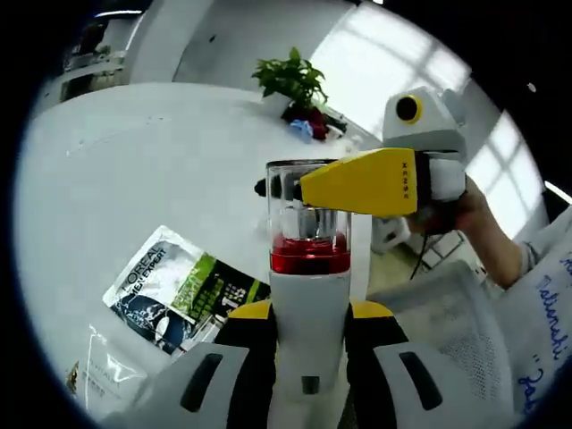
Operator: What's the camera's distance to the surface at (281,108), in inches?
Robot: ~31.7 inches
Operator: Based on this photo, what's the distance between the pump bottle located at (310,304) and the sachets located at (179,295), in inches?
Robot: ~5.5 inches
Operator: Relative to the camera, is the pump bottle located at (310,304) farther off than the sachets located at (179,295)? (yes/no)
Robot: No
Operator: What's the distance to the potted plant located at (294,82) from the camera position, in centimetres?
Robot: ~64.8 centimetres
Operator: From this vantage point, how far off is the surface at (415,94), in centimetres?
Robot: ~11.0 centimetres
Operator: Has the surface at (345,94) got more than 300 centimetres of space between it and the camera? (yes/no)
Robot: No
